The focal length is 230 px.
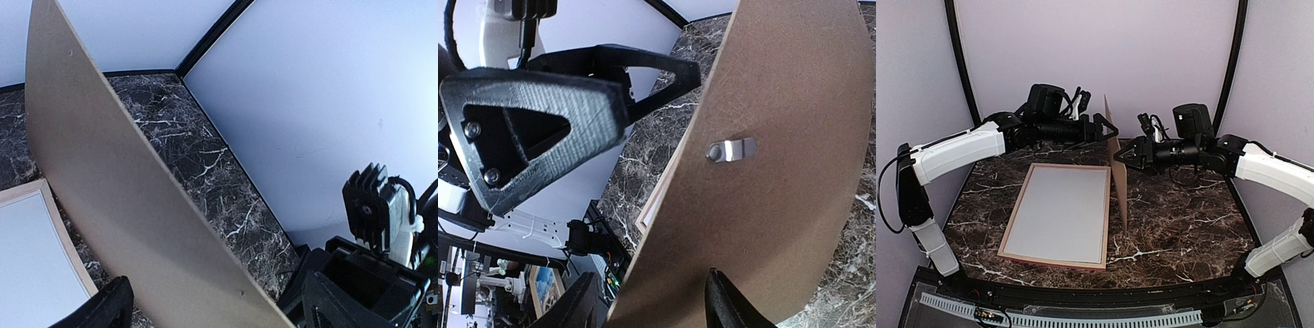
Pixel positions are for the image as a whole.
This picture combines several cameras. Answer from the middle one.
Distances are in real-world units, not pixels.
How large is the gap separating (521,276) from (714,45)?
1524 mm

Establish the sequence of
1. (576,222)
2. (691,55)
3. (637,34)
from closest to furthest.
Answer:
(576,222) < (691,55) < (637,34)

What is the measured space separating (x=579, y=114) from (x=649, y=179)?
0.531 m

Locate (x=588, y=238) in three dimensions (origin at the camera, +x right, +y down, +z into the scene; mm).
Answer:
(-161, 191, 568)

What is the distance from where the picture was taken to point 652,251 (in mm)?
86

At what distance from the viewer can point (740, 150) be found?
0.093 meters

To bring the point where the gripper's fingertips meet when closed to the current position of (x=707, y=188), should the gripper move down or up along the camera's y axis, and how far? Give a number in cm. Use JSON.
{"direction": "up", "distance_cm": 4.2}

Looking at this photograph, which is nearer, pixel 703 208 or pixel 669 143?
pixel 703 208

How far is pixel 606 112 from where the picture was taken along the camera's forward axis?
6.0cm

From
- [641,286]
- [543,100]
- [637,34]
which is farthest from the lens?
[637,34]

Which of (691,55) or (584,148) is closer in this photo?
(584,148)

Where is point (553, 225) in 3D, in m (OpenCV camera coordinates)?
(-0.228, 0.142, 0.503)

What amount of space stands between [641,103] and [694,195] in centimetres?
8.2

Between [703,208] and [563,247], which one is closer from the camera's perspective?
[703,208]

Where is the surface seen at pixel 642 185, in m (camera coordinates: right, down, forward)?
(-0.022, 0.054, 0.604)

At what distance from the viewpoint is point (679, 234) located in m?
0.090

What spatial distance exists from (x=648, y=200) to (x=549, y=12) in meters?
0.478

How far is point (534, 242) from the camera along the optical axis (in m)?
0.734

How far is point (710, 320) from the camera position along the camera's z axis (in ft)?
0.277

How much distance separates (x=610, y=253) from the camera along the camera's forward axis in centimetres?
59.8

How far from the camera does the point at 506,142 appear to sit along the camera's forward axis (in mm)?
86

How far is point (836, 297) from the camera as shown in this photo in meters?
0.203

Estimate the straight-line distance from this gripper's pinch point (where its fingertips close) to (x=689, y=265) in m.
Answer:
0.018

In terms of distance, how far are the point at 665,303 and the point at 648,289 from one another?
14mm

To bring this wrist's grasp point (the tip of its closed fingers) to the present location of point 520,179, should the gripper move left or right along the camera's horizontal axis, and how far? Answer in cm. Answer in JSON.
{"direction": "left", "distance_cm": 4.9}

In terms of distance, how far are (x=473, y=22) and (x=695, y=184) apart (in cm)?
72.0

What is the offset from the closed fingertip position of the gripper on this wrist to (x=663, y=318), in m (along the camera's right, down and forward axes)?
(0.006, 0.021, 0.001)
